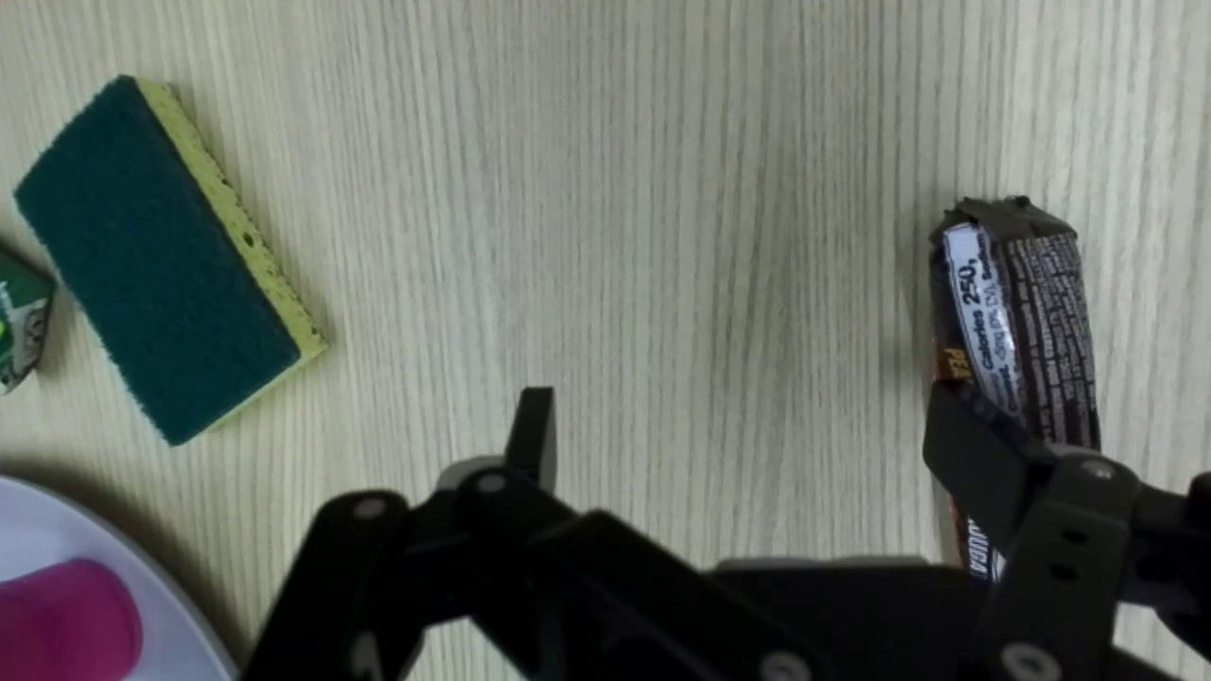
Need the sponge located at (156, 265)'s length.
A: 11.3 cm B: 20.6 cm C: 37.5 cm D: 68.5 cm
=> A
Please report the distance between the lens and the sponge located at (156, 265).
A: 23.2 cm B: 32.9 cm
=> A
